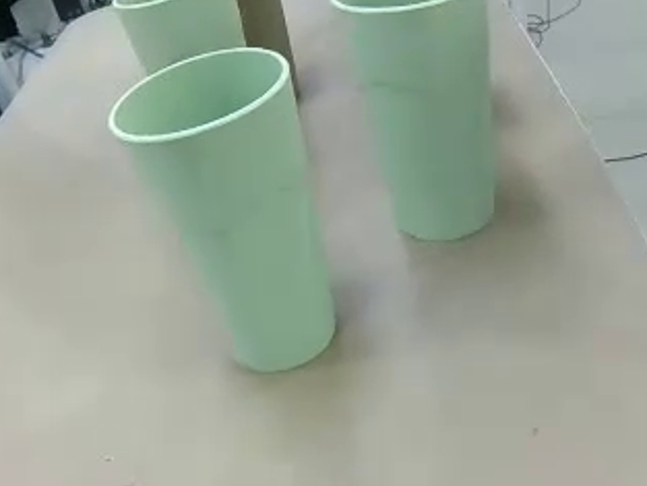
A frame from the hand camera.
(1) What's the distance to the surface at 40,398 from the camera position?
(A) 43.8 centimeters (B) 9.4 centimeters (C) 20.3 centimeters
Solution: (A) 43.8 centimeters
(2) quick check: the surface at 337,125 or the surface at 315,255 closer to cam?
(A) the surface at 315,255 (B) the surface at 337,125
Solution: (A) the surface at 315,255
(3) Say the depth of the surface at 393,172.
(A) 88.7 centimeters (B) 45.5 centimeters
Solution: (B) 45.5 centimeters
(4) From this vantage point, how far off is the surface at 174,274?
(A) 109.9 centimeters (B) 23.4 centimeters (C) 50.7 centimeters
Solution: (C) 50.7 centimeters
(5) How far off is the surface at 461,27 from whoever took this picture?
(A) 78.5 centimeters (B) 26.5 centimeters (C) 38.0 centimeters (D) 54.6 centimeters
Solution: (C) 38.0 centimeters
